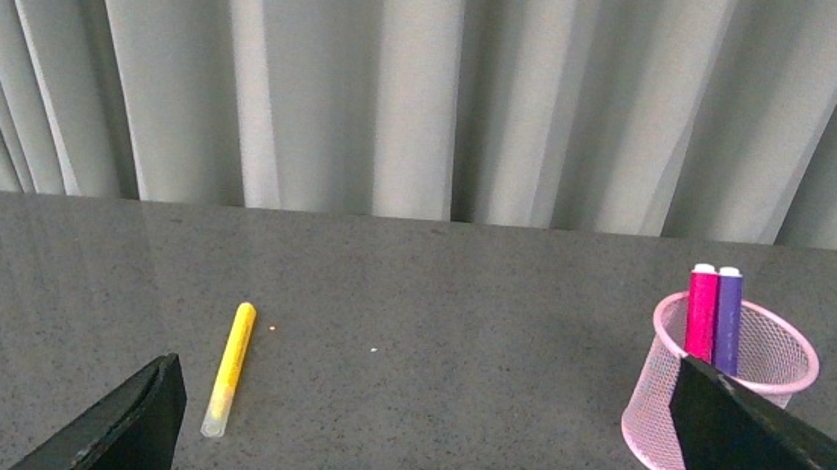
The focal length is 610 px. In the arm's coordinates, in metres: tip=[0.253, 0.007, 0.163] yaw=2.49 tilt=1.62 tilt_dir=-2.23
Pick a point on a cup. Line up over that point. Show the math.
Cup: at (657, 414)
Spot straight below the gripper: below the image
Offset right in the image ~ 0.183 m
Offset up in the image ~ 0.211 m
Image right, in the arm's axes = (cos(yaw), sin(yaw)) = (cos(2.49), sin(2.49)) = (-0.795, 0.606)
Image up, in the arm's axes = (-sin(yaw), cos(yaw)) = (-0.606, -0.795)
Move = offset right * image right + offset up * image up = 0.183 * (-0.795, 0.606) + 0.211 * (-0.606, -0.795) = (-0.273, -0.057) m
New position = tip + move = (0.253, 0.007) + (-0.273, -0.057) = (-0.020, -0.050) m
Length of the move = sqrt((-0.273)**2 + (-0.057)**2) = 0.279 m
Lined up already (within 0.02 m)? 0.279 >= 0.02, so no
